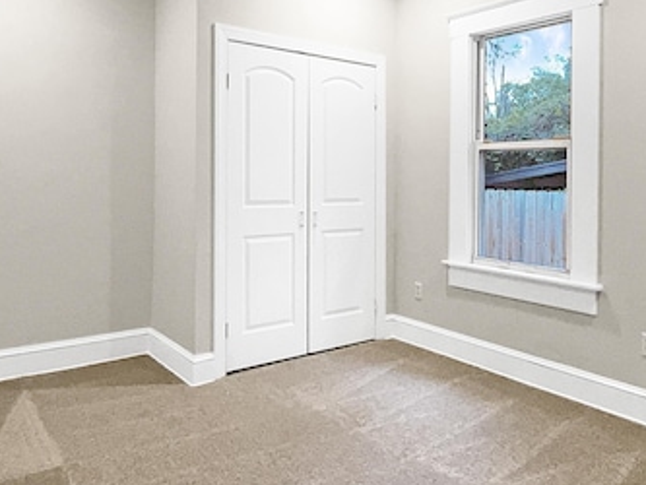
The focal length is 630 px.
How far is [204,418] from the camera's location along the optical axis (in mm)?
3206

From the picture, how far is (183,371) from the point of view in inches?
151

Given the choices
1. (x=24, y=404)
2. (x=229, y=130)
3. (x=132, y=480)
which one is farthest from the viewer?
(x=229, y=130)

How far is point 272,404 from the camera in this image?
3424 millimetres

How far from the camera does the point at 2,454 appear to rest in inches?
106

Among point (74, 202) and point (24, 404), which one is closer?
point (24, 404)

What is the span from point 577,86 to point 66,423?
10.8 feet

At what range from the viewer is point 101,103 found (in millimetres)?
4053

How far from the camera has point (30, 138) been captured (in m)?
3.77

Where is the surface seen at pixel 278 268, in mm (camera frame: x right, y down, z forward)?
(-306, 182, 4162)

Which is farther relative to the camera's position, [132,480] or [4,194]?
[4,194]

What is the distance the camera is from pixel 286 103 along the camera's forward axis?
163 inches

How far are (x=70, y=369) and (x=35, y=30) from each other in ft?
6.92

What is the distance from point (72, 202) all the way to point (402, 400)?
239 cm

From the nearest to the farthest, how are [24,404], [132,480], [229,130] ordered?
[132,480] < [24,404] < [229,130]

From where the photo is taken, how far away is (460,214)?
170 inches

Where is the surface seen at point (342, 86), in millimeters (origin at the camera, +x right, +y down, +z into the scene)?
(125, -1082, 4452)

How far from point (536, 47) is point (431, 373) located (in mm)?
2113

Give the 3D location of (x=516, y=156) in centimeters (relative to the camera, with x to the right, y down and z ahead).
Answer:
(123, -54, 409)

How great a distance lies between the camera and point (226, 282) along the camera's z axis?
390 centimetres

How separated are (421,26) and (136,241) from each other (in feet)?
8.27

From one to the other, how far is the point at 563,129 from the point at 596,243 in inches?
28.4
